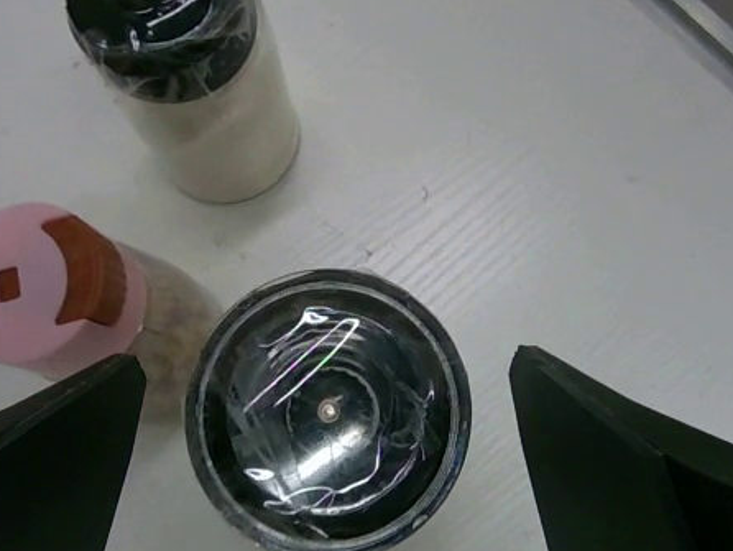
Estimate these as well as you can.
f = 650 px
Input: I'd like the distance from the camera to the point at <171, 234>. Report lengths in centimeters. Return JSON.
Output: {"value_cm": 29.0}
Input: which of the black-lidded jar seen at <329, 418> and the point at <32, 51> does the camera see from farther away
Return JSON.
Output: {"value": "point at <32, 51>"}
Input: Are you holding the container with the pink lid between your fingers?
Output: No, the pink-lidded container isn't between my fingers.
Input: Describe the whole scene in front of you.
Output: I'm looking down at a white surface with three containers gathered on the left and in the middle. Two have shiny black lids with clear plastic over them, and the other has a pink lid with brown tape on it. My dark gripper fingers come in from the lower left and lower right, and the right side of the surface is mostly empty.
Input: camera to the point at <314, 106> distance pls
Report lengths in centimeters. Return JSON.
Output: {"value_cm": 30.5}
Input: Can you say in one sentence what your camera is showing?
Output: My camera shows three lidded containers on a white surface, with my two dark gripper fingers reaching in from the sides.
